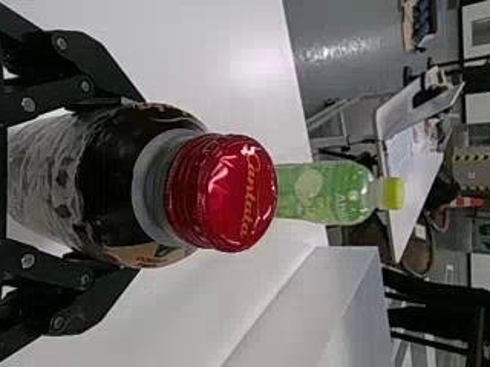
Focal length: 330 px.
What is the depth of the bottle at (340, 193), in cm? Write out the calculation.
Actual size ≈ 6.0 cm
Edge pixels: (340, 161), (340, 224)
Size in pixels = 224 − 161 = 63 px
Depth = focal length × actual size / size in pixels = 330 × 6.0 / 63 = 31.4 cm
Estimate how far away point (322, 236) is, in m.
0.50
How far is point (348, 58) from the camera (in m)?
2.78
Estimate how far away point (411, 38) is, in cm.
414.1
